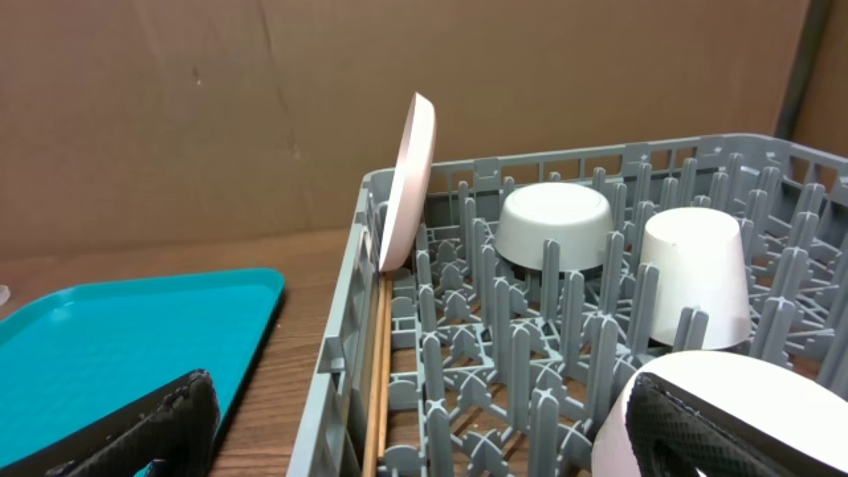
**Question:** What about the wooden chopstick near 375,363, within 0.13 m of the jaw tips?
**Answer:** No

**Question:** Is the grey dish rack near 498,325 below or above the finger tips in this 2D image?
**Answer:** The grey dish rack near 498,325 appears above the finger tips in the 2D image.

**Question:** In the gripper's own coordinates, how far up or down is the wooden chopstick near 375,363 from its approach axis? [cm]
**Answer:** The up/down move of the end effector in its own frame that lines it up with the wooden chopstick near 375,363 is 14.7 cm down.

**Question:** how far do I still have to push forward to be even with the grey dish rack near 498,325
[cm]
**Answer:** Close to 18.8 cm.

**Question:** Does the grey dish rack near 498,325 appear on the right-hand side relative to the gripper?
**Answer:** Yes

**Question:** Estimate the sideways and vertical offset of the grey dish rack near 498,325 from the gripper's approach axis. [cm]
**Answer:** The sideways and vertical offset from the gripper's axis to the grey dish rack near 498,325 is 5.6 cm right and 11.9 cm down.

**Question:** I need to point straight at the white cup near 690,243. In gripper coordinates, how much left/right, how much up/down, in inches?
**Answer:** In gripper coordinates, pointing the fingers straight at the white cup near 690,243 calls for a shift of 7.0 in right and 1.9 in down.

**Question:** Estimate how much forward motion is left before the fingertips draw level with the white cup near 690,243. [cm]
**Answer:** It's 18.3 cm.

